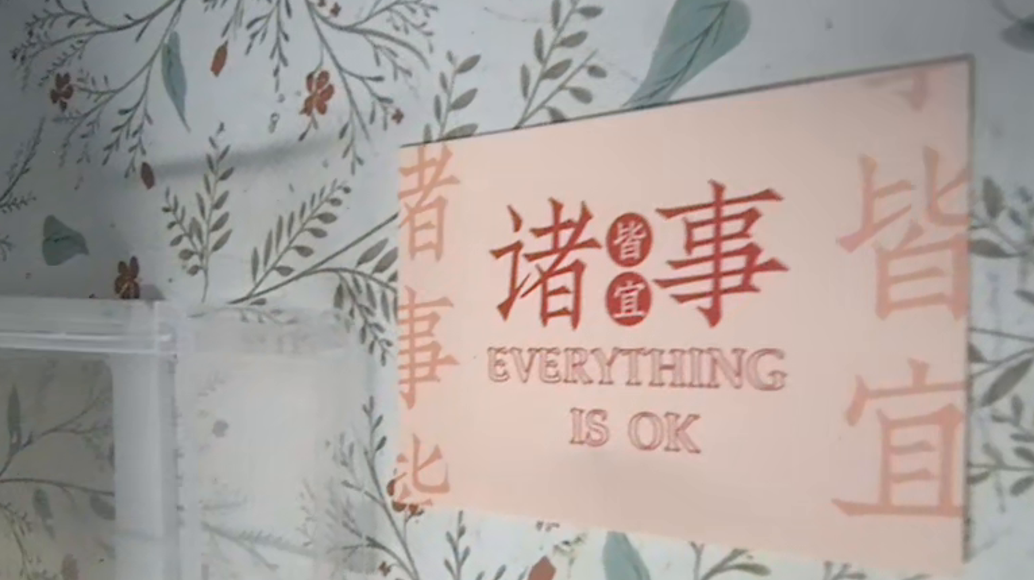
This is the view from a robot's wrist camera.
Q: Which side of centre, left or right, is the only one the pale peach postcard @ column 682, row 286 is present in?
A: Right
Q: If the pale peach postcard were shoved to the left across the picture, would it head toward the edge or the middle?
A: The middle
